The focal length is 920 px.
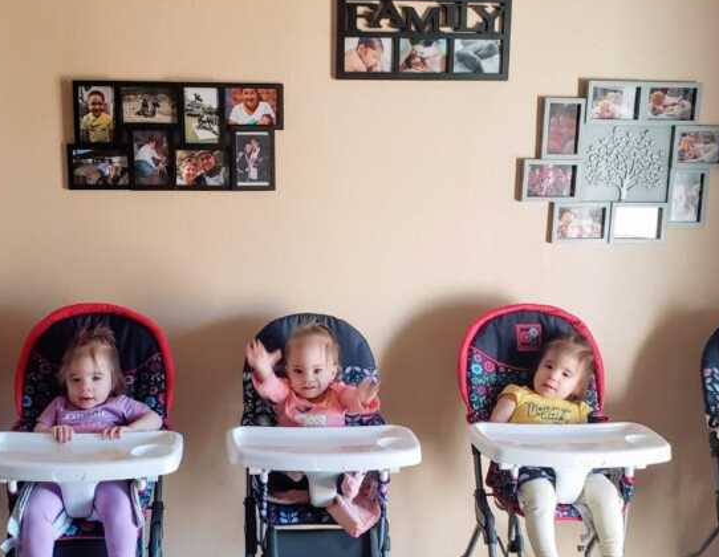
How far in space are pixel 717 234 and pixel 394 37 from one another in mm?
1222

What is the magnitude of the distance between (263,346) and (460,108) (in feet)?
3.14

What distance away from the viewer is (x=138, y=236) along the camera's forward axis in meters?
2.78

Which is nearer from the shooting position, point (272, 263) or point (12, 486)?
point (12, 486)

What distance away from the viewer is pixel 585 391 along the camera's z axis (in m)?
2.78

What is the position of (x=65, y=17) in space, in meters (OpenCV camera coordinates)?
(-0.85, -0.75, 2.68)

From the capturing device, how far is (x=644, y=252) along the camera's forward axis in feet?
9.88

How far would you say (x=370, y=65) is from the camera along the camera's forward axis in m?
2.81

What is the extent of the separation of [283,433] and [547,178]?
46.4 inches

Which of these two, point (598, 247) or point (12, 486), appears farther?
point (598, 247)

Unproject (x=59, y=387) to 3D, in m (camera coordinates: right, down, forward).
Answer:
(-0.85, 0.31, 2.57)

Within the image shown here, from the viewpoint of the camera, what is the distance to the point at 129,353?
2.61m

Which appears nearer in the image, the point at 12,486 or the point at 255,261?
the point at 12,486

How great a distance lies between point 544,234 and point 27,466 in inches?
67.3

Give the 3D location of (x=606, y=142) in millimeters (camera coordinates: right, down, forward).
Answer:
(777, -425, 2947)

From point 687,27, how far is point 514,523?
162 cm

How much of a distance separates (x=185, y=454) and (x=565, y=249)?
1.38 metres

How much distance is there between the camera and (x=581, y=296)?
300 cm

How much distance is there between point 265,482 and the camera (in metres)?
2.34

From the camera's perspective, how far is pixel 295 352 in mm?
2602

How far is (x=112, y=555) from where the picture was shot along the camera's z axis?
7.38 ft
